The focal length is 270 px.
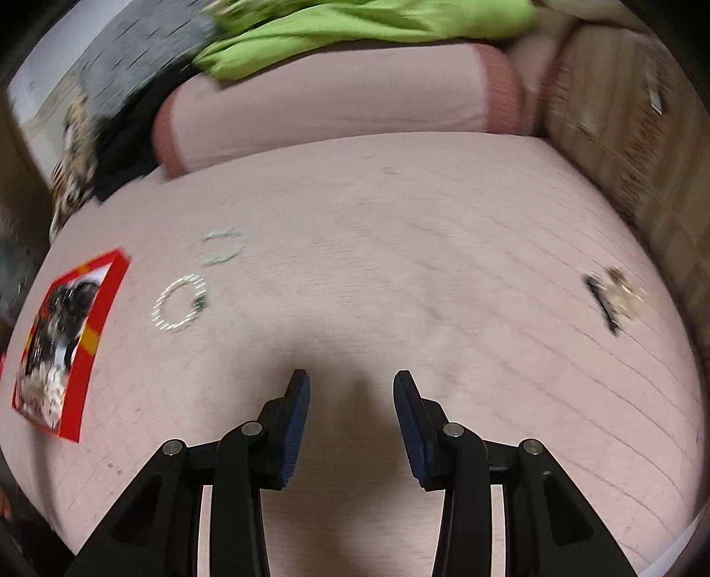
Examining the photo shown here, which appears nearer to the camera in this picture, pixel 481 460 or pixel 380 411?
pixel 481 460

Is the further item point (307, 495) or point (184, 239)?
point (184, 239)

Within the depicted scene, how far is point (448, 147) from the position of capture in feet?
1.152

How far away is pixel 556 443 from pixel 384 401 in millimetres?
129

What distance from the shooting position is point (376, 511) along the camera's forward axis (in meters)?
0.130

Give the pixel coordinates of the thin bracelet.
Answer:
(224, 247)

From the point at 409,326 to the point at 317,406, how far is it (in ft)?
0.284

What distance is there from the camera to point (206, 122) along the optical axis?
39.2cm

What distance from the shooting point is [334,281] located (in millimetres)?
231

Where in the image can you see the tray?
[104, 302]

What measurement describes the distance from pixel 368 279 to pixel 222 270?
149 millimetres

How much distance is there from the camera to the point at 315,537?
122 mm

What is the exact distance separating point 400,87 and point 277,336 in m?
0.456

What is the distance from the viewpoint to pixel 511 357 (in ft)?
0.562

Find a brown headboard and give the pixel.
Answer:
(621, 111)

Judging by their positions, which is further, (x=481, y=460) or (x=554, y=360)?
(x=554, y=360)

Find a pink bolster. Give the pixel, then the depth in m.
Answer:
(333,93), 0.370 m

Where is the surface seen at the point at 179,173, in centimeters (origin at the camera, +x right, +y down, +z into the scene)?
(-37.4, -29.6, 46.2)

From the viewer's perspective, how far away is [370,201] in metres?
0.285

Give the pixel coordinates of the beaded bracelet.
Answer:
(180,304)

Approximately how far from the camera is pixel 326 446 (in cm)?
15.8

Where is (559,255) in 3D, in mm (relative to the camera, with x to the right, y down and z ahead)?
(212, -53, 214)

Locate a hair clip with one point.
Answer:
(615, 295)
